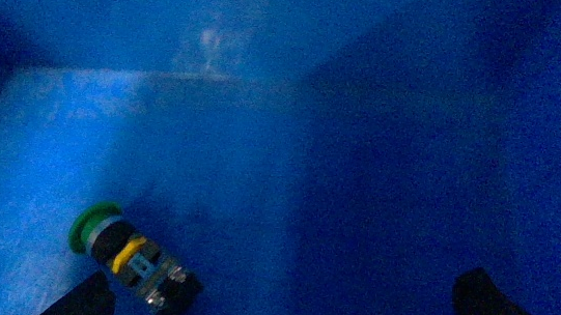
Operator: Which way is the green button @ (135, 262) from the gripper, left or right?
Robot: left
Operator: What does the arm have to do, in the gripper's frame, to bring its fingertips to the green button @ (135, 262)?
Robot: 68mm to the left / 70mm down / 94mm forward
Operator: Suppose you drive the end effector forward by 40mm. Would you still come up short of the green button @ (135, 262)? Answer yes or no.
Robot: yes
